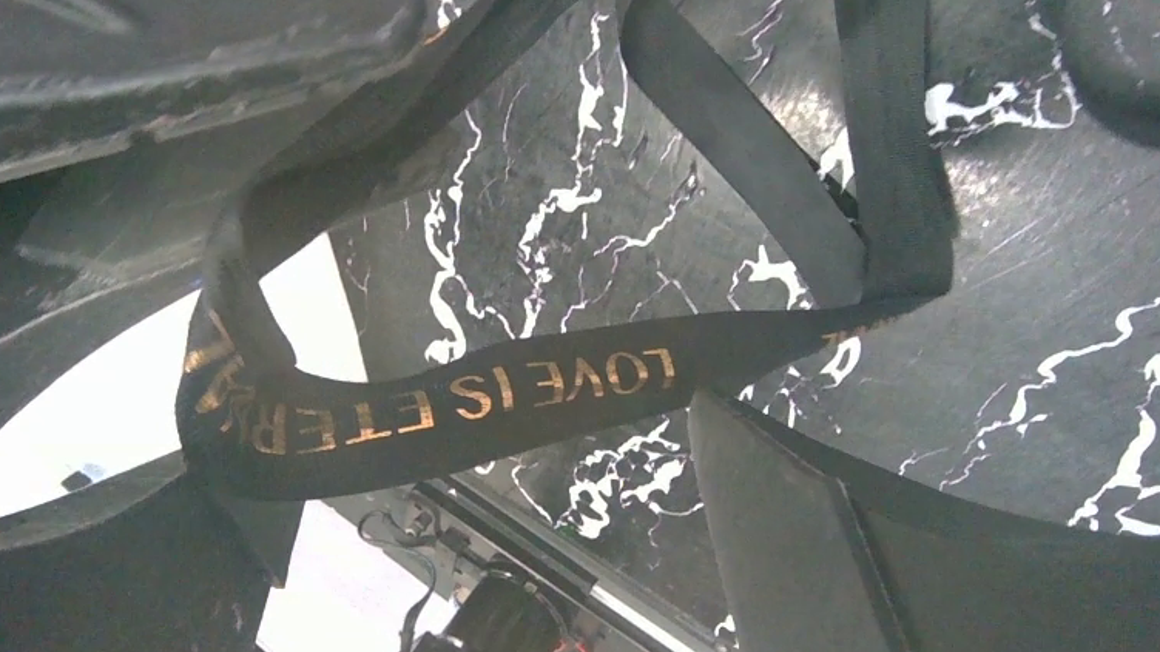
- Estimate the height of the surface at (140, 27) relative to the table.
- 17.2 cm
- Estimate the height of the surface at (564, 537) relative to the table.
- 0.0 cm
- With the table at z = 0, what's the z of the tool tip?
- 12.9 cm
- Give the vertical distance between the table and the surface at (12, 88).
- 18.7 cm
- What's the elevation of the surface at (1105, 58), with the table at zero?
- 0.0 cm
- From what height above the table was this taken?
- 22.4 cm
